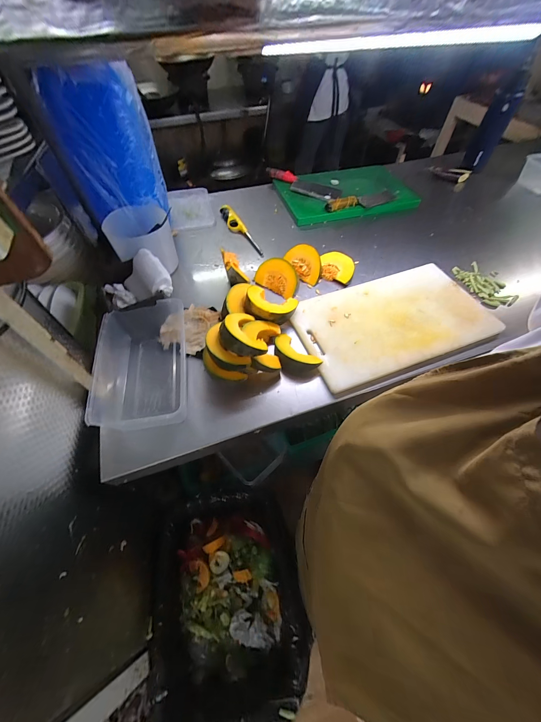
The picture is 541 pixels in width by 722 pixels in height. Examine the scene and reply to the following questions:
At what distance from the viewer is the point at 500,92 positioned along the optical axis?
3.279 feet

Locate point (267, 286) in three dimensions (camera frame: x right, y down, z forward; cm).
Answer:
(-0.8, -20.0, 72.3)

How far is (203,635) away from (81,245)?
3.735 ft

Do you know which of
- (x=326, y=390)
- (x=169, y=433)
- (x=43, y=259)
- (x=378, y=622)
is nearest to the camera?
(x=378, y=622)

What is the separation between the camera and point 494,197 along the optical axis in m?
1.166

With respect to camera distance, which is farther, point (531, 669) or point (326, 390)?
point (326, 390)

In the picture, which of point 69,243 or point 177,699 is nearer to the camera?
point 177,699

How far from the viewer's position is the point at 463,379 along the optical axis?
0.206m

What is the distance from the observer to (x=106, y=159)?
2.033 feet

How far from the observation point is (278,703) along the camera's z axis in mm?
514

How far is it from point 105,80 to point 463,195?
132.4cm

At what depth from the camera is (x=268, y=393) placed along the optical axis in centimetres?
54.1

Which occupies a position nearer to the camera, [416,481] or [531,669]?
[531,669]

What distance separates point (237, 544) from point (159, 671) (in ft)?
0.855

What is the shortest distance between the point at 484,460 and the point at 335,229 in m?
0.894

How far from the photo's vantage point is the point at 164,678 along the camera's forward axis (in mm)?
532

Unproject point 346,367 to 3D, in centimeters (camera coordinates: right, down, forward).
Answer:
(15.9, 1.4, 56.4)

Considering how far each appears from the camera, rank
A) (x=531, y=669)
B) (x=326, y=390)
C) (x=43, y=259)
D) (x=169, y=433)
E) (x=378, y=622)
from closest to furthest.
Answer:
(x=531, y=669) → (x=378, y=622) → (x=43, y=259) → (x=169, y=433) → (x=326, y=390)

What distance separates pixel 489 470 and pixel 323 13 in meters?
0.360

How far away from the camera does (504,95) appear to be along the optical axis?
3.271 ft

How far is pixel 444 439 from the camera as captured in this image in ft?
0.639

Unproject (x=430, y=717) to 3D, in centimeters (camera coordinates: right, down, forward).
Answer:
(8.4, 18.6, 14.1)

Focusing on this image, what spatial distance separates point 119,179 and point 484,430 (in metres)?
0.847
